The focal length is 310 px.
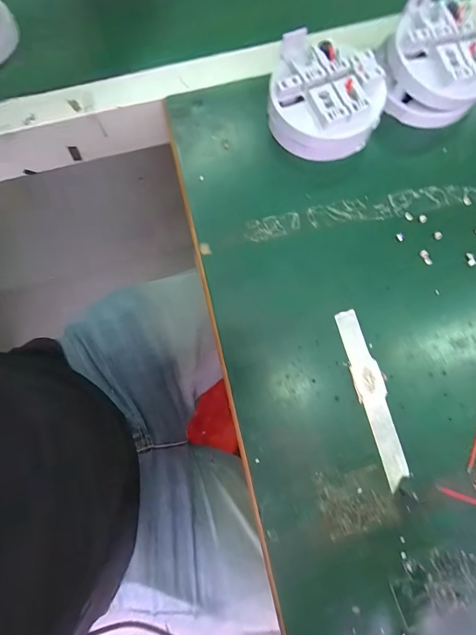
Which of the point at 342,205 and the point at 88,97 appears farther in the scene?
the point at 88,97

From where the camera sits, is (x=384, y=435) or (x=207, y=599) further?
(x=207, y=599)

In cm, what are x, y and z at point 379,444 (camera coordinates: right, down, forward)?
(11.3, 10.1, 24.4)

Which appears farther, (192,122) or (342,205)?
(192,122)

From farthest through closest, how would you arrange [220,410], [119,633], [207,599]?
[119,633], [220,410], [207,599]

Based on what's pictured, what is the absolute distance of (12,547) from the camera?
0.254 metres

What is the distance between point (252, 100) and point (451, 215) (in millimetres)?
245

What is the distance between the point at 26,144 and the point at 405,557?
511mm

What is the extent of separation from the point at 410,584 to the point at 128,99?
0.489 m

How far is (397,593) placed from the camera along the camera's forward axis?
223 millimetres

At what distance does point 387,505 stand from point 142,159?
0.577 metres

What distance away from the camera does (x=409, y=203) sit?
0.950 ft

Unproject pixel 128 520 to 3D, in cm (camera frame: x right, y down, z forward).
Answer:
(-11.3, 20.9, 31.7)

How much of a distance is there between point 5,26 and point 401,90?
43.0 cm

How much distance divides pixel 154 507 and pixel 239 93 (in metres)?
0.482

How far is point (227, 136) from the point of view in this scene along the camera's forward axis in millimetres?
393

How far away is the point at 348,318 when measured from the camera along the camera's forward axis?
0.267 m

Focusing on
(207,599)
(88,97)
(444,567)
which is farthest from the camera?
(207,599)

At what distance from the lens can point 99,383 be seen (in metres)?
0.376

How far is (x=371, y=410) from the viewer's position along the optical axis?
25.0cm

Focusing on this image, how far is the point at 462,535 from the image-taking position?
23.0cm

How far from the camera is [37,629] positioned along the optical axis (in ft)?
0.752

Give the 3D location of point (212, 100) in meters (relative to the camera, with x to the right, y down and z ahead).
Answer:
(-0.028, -0.237, 0.336)
